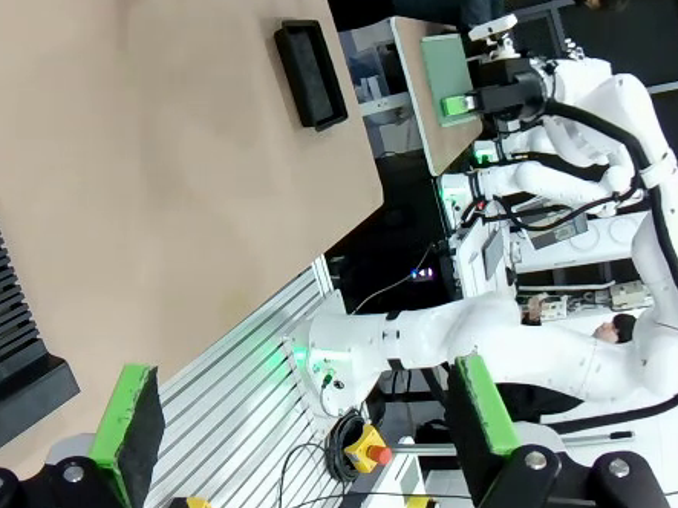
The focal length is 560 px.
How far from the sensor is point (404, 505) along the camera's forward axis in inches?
51.03

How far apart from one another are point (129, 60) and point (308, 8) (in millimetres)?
505

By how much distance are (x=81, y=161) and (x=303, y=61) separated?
503 mm

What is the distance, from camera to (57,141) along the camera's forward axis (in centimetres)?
46.5

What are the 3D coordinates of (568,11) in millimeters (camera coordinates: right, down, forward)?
(1962, -2004, 4094)

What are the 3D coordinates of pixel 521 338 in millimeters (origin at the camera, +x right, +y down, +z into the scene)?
(297, 140, 869)

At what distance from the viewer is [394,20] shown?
1857mm

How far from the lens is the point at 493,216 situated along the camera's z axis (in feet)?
8.099

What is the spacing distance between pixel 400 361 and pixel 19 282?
75.9cm

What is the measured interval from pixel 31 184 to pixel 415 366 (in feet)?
2.575

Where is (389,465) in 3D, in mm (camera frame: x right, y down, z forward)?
(123, 503, 1252)

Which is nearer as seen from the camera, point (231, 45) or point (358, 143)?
point (231, 45)

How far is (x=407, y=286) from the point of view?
2611mm

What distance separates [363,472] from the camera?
1139mm

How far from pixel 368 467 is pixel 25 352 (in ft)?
2.911

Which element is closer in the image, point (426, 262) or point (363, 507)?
point (363, 507)

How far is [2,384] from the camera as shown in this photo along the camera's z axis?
1.172ft

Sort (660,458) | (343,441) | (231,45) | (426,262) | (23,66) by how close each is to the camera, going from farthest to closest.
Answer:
(660,458), (426,262), (343,441), (231,45), (23,66)

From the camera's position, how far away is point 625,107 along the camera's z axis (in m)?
0.724

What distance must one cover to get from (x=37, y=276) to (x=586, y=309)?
4.993 meters

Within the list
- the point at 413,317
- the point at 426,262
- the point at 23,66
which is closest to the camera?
the point at 23,66

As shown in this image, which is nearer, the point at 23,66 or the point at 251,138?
the point at 23,66

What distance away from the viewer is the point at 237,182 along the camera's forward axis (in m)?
0.716
